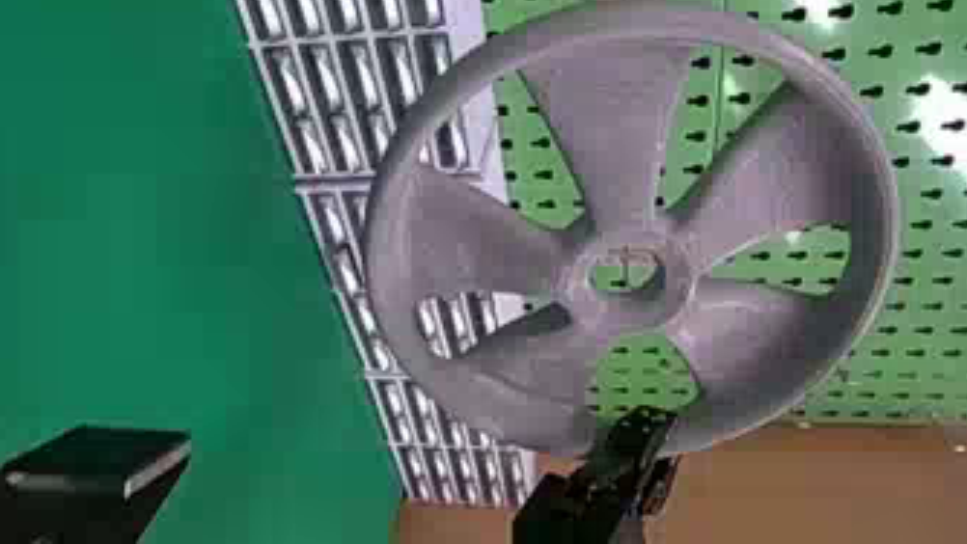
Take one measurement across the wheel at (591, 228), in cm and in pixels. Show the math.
True size: about 27.5 cm
Edge pixels: (365, 235), (898, 220)
Size in pixels = sqrt((898 - 365)^2 + (235 - 220)^2) = 533 px
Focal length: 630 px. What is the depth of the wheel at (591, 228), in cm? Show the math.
Distance = focal length * true size / size in pixels = 630 * 27.5 / 533 = 32.5 cm
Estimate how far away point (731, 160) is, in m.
0.325
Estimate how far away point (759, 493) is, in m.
1.003
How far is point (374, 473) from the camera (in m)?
0.974
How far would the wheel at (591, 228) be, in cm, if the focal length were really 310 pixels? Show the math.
Distance = focal length * true size / size in pixels = 310 * 27.5 / 533 = 16.0 cm
